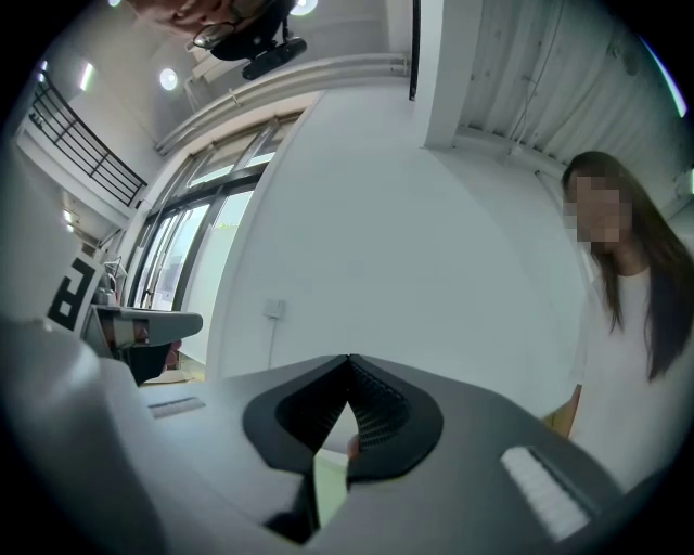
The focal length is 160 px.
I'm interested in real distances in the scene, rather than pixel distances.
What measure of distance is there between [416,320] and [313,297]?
1.413 feet

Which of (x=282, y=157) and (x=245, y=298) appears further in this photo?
(x=282, y=157)

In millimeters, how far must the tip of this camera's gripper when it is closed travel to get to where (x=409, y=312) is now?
569

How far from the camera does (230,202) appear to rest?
5.116 ft

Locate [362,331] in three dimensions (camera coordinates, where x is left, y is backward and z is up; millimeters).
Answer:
(-53, -613, -219)

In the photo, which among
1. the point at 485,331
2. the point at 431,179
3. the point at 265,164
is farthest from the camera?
the point at 265,164

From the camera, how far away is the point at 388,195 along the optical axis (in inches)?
31.97

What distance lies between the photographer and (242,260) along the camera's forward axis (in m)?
0.80

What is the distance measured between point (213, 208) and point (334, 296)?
1882 millimetres

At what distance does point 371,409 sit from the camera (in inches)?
3.09

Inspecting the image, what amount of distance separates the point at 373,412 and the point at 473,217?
978mm

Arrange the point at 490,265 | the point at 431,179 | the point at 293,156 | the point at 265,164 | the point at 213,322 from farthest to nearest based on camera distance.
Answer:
the point at 265,164 → the point at 293,156 → the point at 431,179 → the point at 213,322 → the point at 490,265

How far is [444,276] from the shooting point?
0.64m

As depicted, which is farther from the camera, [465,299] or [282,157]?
[282,157]

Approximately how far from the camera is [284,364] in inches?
23.72

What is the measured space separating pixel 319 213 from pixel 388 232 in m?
0.38

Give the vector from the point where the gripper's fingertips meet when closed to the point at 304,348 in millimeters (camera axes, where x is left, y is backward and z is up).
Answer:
(175, -514, -248)

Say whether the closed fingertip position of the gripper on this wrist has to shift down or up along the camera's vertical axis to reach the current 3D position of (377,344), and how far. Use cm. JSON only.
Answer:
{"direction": "down", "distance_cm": 21.1}

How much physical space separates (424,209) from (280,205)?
812 millimetres

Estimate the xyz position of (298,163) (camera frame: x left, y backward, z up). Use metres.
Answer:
(0.363, -1.022, 0.807)

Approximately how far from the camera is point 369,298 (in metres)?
0.65

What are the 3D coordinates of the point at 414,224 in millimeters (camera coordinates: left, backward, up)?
(-315, -736, 239)

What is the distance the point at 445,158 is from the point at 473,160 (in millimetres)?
236

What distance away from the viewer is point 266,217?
0.88m

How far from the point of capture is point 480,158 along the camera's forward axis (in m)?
0.86

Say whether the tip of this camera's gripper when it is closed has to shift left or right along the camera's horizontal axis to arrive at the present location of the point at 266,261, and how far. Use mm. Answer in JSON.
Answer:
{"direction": "left", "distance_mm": 414}

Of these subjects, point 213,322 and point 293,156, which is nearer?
point 213,322
